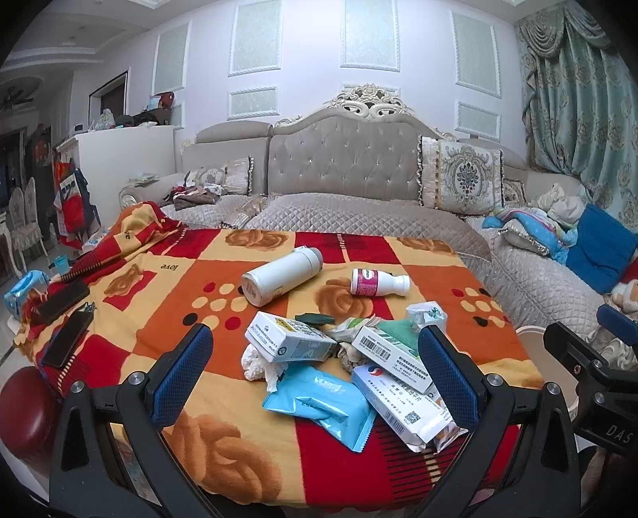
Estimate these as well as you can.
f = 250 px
Reading the picture as a north-up map, is the white flask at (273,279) further north than the blue wipes packet at (309,393)?
Answer: yes
Cropping away the lower part of the picture bit by bit, which of the white flask or the blue wipes packet at (309,393) is the last to remain?
Answer: the white flask
If the gripper traveled in a straight line from the camera to each object, which trip would be longer, the blue wipes packet at (309,393) or the white flask?
Answer: the white flask
